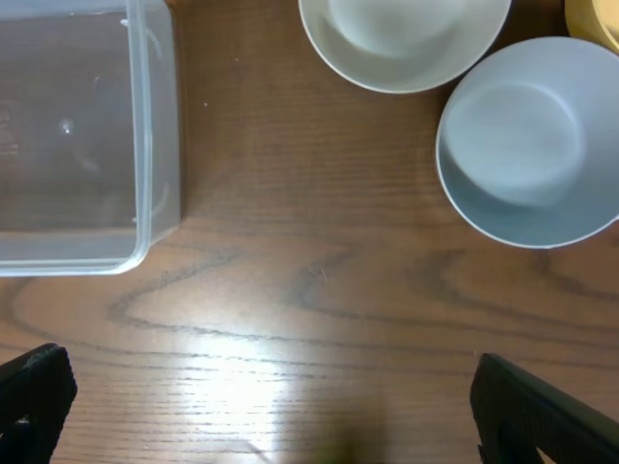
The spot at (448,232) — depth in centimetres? Approx. 30.6 cm.
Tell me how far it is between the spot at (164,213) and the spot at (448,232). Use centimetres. Approx. 20.1 cm.
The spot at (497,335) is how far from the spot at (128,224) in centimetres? Approx. 28.1 cm.
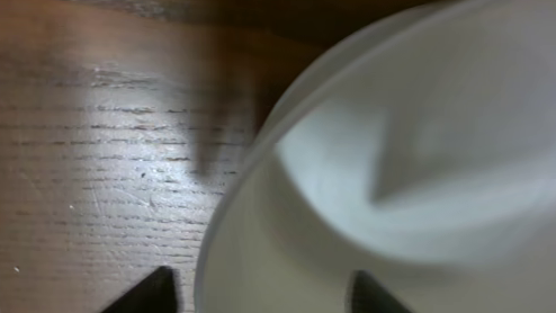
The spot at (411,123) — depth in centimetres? Approx. 10.2 cm.
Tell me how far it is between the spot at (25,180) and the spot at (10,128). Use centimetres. Approx. 1.7 cm.
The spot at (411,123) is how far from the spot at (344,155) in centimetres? Approx. 2.0 cm.
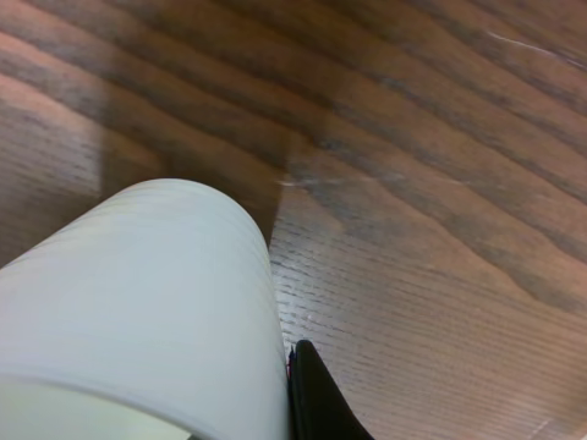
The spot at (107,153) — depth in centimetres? Approx. 11.4 cm.
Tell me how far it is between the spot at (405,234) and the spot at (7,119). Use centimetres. Approx. 12.4 cm.
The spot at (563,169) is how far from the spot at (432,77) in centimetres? Approx. 5.3 cm.
